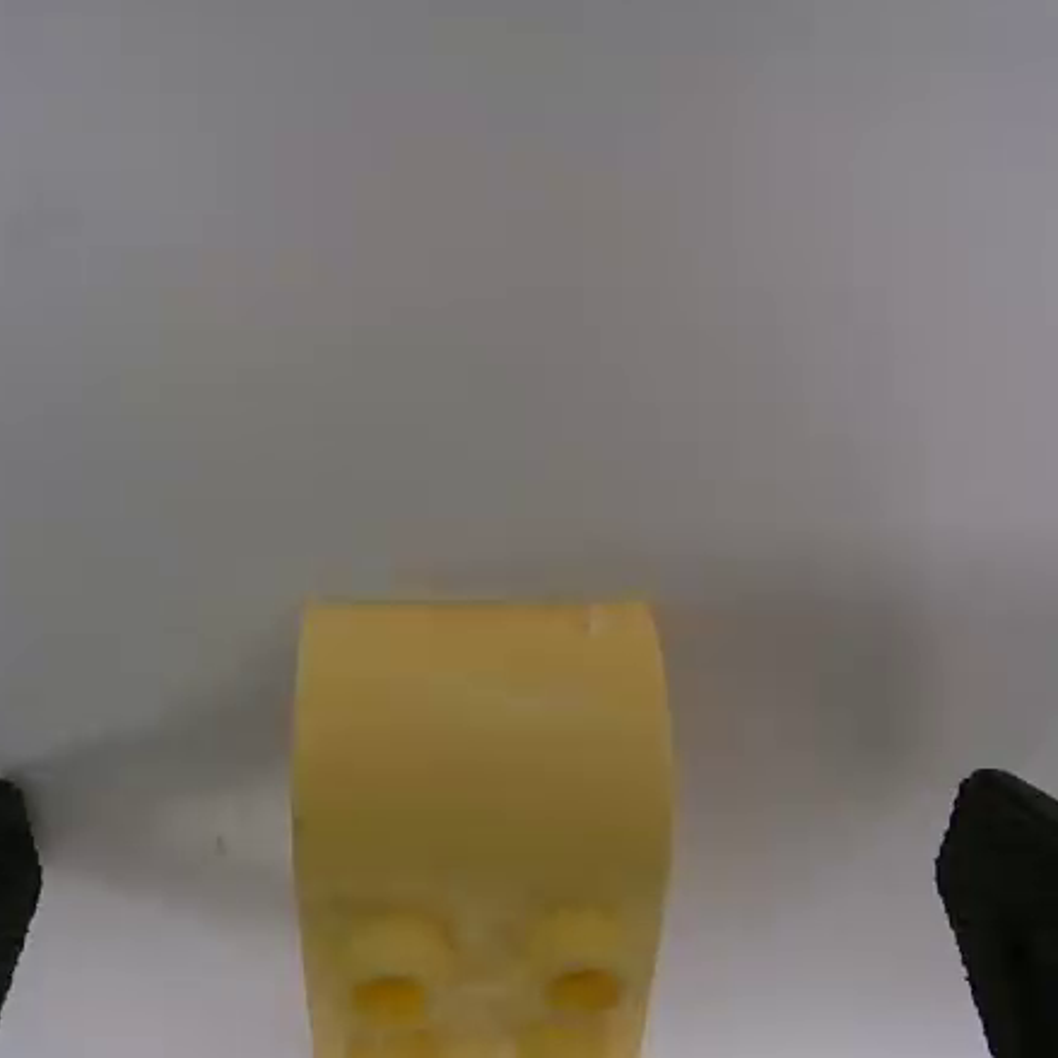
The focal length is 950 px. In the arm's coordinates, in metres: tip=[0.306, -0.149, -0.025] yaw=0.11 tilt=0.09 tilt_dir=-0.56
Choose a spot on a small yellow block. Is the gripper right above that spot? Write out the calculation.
Small yellow block: pixel (480, 736)
Where the gripper would land: (493, 830)
Gap right in the picture ≈ -0.002 m
Gap up in the picture ≈ 0.019 m
Picture right, in the arm's axes = (cos(yaw), sin(yaw)) = (cos(0.11), sin(0.11)) = (0.994, 0.110)
Picture up, in the arm's axes = (-sin(yaw), cos(yaw)) = (-0.110, 0.994)
Move = gap right * picture right + gap up * picture up = -0.002 * (0.994, 0.110) + 0.019 * (-0.110, 0.994) = (-0.004, 0.019) m
New position = tip + move = (0.306, -0.149) + (-0.004, 0.019) = (0.302, -0.130) m
Length of the move = sqrt((-0.004)^2 + 0.019^2) = 0.019 m
Lined up (within 0.02 m)? 0.019 < 0.02, so yes
